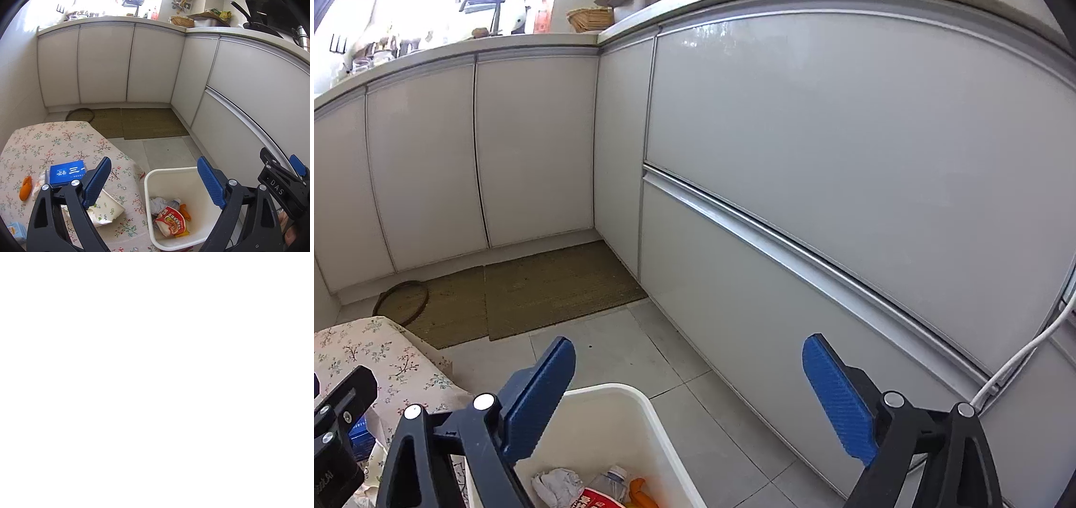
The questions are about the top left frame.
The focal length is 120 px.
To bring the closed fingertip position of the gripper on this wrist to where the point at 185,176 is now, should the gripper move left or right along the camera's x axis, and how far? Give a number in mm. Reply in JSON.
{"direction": "right", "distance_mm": 95}

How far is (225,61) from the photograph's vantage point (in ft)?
1.466

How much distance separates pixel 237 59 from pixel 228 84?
13.4 centimetres

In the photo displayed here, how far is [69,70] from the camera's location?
647 mm

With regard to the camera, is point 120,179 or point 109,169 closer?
point 109,169

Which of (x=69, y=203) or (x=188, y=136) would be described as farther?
(x=188, y=136)

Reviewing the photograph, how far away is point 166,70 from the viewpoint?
0.878 m

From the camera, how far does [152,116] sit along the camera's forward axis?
39.45 inches

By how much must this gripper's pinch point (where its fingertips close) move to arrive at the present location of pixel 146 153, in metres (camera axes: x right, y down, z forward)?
(-0.047, 0.122, 0.556)

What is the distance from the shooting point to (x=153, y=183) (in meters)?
0.321

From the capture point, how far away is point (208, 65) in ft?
1.872

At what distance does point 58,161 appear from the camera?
0.252 m

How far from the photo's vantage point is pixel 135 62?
77.8cm

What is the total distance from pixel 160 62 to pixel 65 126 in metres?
0.776

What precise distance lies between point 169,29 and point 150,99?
61.2 cm

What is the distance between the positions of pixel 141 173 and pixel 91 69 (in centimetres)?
77.7

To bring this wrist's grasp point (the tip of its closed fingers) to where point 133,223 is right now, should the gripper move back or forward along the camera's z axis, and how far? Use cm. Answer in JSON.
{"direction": "forward", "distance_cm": 5.5}

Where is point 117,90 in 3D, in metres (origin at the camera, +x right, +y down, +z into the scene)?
(-0.298, -0.287, 0.879)

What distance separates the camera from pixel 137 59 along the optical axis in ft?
2.524

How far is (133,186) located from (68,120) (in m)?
0.844

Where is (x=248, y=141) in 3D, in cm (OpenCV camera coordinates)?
(38.4, 6.1, 37.4)

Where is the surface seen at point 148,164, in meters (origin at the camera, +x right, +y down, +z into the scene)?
(-0.035, 0.205, 0.625)

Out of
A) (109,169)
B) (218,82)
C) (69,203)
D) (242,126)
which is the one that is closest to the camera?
(69,203)

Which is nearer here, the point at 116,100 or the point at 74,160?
the point at 74,160

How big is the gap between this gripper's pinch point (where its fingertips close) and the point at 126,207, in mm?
176

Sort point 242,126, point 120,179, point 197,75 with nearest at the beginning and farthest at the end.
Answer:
point 120,179, point 242,126, point 197,75

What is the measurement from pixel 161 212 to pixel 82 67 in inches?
38.68
